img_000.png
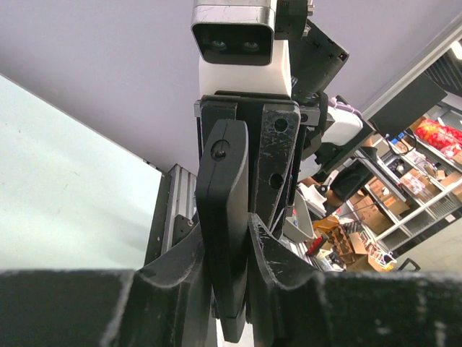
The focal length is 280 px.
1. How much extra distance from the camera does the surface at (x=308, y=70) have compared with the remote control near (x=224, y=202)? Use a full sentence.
The distance from the camera to the surface at (x=308, y=70) minus the distance to the remote control near (x=224, y=202) comes out to 143 mm.
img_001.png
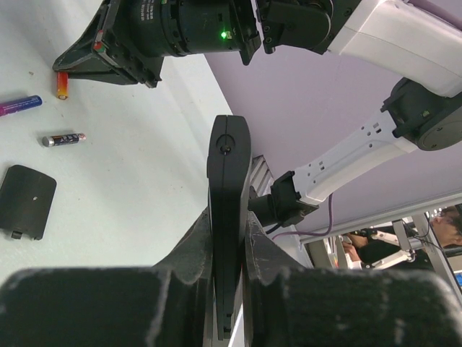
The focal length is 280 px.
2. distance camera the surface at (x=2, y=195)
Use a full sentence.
The surface at (x=2, y=195) appears at a camera distance of 215 mm.
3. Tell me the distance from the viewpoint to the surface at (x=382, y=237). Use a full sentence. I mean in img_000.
From where the picture was taken, the surface at (x=382, y=237) is about 3463 mm away.
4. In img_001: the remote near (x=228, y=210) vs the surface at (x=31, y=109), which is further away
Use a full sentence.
Of the remote near (x=228, y=210) and the surface at (x=31, y=109), the one sitting further away is the surface at (x=31, y=109).
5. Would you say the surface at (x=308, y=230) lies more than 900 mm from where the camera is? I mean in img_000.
yes
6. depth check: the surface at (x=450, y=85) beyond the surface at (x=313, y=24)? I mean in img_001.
yes
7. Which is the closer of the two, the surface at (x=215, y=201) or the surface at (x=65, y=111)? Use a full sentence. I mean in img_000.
Looking at the surface at (x=215, y=201) and the surface at (x=65, y=111), what sits nearer the lens is the surface at (x=215, y=201).
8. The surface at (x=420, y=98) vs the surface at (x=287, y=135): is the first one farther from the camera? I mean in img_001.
no
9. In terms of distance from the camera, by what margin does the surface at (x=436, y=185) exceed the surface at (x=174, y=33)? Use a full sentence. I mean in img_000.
Subtracting the depth of the surface at (x=174, y=33) from that of the surface at (x=436, y=185) gives 2571 mm.
